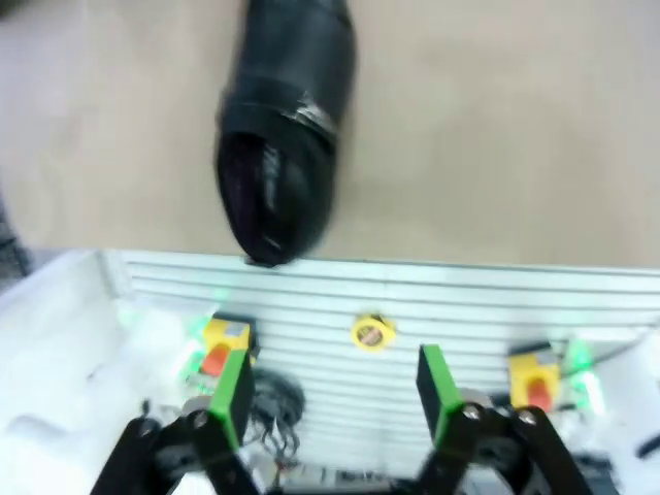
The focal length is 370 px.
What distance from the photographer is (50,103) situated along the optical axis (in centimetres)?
36.0

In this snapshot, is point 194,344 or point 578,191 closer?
point 578,191

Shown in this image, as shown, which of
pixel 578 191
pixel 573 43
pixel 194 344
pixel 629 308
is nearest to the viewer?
pixel 573 43

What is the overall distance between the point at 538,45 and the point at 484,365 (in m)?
0.474

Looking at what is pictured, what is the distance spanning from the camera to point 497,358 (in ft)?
1.756

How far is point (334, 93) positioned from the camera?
253mm

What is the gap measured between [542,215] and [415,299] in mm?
257

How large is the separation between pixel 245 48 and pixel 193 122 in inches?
4.70

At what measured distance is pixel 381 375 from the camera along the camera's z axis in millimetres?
609

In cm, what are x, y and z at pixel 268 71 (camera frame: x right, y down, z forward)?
(-4.2, -12.3, 23.2)

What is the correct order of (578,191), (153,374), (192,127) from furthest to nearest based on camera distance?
(153,374)
(192,127)
(578,191)

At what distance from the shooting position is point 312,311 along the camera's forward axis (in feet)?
1.902

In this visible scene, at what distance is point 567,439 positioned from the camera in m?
0.545

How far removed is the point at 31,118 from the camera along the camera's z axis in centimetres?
37.6

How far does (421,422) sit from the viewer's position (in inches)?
25.32

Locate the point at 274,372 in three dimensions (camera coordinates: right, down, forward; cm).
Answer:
(-10.3, 22.0, 66.3)

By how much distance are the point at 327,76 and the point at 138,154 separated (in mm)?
239

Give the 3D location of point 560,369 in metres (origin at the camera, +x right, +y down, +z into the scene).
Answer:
(0.359, 0.181, 0.488)

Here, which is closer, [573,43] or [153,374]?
[573,43]

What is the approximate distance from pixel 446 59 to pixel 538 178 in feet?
0.422

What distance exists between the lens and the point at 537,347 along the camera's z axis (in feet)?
1.664

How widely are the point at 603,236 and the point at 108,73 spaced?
536 millimetres

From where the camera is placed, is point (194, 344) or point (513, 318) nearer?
point (513, 318)
